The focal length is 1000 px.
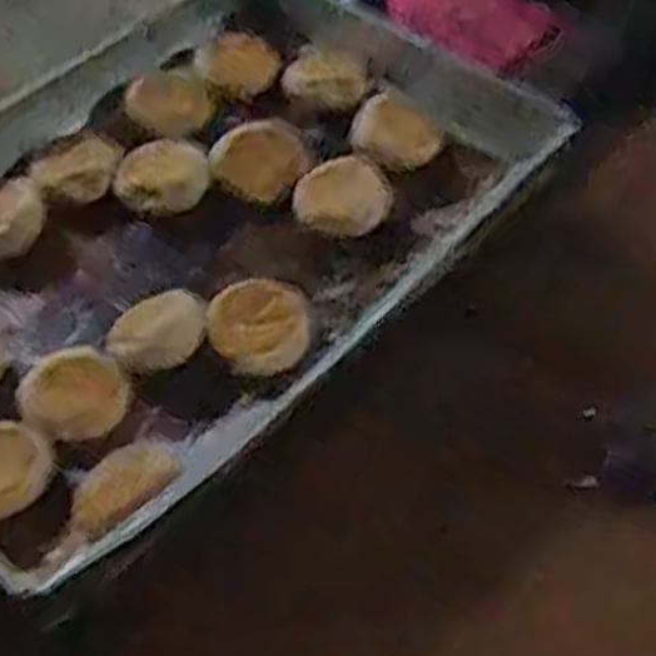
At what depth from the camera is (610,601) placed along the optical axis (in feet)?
2.51

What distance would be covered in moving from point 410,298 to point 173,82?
406 millimetres

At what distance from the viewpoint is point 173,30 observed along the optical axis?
3.467 feet

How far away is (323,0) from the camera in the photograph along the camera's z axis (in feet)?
3.72

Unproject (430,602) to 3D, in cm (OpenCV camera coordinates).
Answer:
(7.7, 20.8, 74.3)

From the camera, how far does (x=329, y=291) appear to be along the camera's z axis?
86.2cm

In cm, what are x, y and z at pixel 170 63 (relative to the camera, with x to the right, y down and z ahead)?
(-16.1, -26.7, 104.8)

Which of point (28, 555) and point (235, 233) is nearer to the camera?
point (28, 555)

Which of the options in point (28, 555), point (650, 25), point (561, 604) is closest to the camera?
point (28, 555)

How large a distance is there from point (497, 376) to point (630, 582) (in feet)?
0.63

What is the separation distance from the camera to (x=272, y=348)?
30.93 inches

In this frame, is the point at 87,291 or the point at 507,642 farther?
the point at 87,291

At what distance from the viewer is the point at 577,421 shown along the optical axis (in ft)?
2.69

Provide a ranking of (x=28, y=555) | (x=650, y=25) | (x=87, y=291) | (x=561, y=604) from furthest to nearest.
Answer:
(x=650, y=25)
(x=87, y=291)
(x=561, y=604)
(x=28, y=555)

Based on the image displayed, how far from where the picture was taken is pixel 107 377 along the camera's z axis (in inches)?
29.89

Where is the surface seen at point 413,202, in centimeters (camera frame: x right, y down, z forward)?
(7.6, -11.1, 92.3)

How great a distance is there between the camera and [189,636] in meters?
0.67

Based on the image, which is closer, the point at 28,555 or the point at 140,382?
the point at 28,555

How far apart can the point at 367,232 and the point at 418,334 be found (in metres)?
0.15

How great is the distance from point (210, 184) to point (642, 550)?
0.49 meters

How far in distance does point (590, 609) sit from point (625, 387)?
185 mm

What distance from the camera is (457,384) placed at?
0.80 meters

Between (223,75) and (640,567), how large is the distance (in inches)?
25.03
